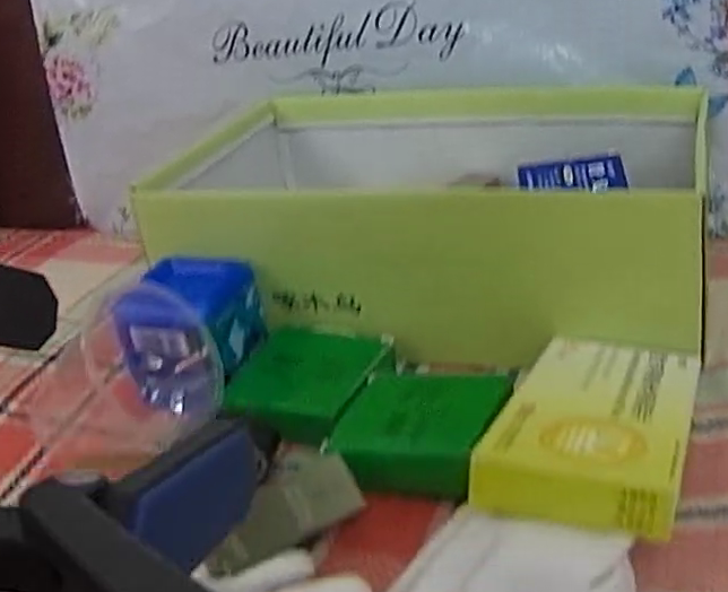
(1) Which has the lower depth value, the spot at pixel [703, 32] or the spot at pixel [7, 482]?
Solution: The spot at pixel [7, 482]
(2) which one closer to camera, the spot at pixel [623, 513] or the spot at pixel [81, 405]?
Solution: The spot at pixel [623, 513]
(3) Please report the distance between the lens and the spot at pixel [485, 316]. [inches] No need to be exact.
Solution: 15 inches
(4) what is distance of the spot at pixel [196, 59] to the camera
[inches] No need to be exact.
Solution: 22 inches
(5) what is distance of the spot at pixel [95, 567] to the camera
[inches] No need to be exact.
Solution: 3 inches
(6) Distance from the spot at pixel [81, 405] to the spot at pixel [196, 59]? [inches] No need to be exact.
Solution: 10 inches
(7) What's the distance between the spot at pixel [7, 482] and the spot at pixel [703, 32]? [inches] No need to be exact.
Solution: 17 inches
